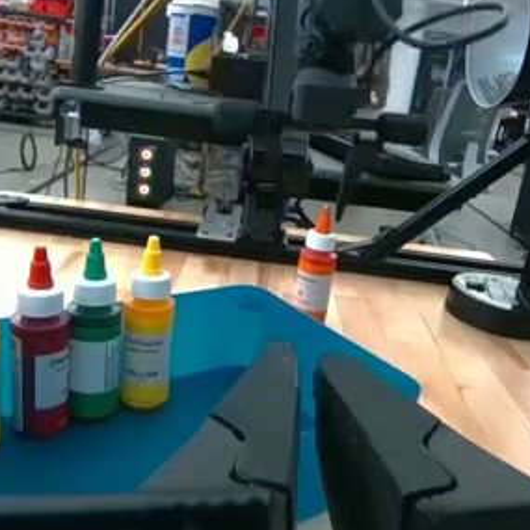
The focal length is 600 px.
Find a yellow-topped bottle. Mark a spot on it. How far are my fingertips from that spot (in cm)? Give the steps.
Where the fingertips would meet: at (314, 372), depth ~ 11.0 cm
Yellow-topped bottle: at (151, 304), depth ~ 41.3 cm
Ahead = object depth - fingertip depth = 41.3 - 11.0 = 30.3 cm
Right of the fingertips ~ -8.3 cm
Down from the fingertips ~ 0.6 cm
Distance = sqrt(ahead**2 + right**2 + down**2) = sqrt(30.3**2 + (-8.3)**2 + 0.6**2) = 31.4 cm
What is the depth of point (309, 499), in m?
0.34
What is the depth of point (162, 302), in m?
0.41
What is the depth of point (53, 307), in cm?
37.6
